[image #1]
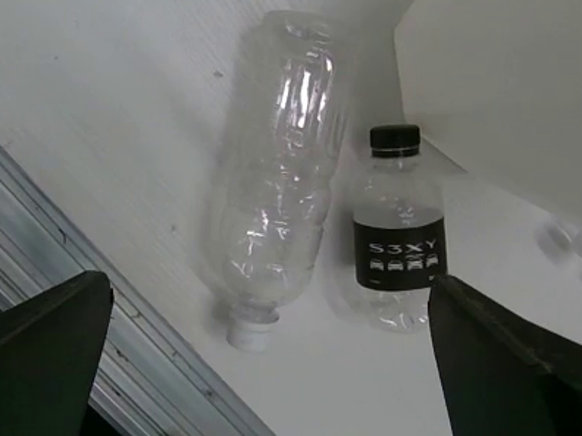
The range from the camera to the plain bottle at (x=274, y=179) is 39.5 centimeters.
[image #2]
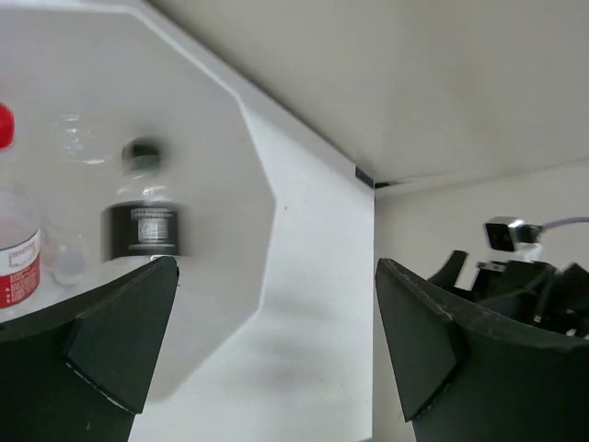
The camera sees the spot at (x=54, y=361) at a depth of 7.5 centimeters.
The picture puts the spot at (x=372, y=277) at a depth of 100.3 centimeters.
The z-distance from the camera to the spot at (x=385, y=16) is 52.3 centimeters.
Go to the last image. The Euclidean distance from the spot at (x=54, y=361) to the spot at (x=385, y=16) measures 59.1 centimeters.
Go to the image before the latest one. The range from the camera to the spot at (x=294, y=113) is 38.8 centimeters.
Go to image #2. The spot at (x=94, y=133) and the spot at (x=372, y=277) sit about 84.6 centimeters from each other.
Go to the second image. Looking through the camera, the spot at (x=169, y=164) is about 29.6 centimeters away.
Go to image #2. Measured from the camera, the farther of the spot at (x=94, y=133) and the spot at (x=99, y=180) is the spot at (x=99, y=180).
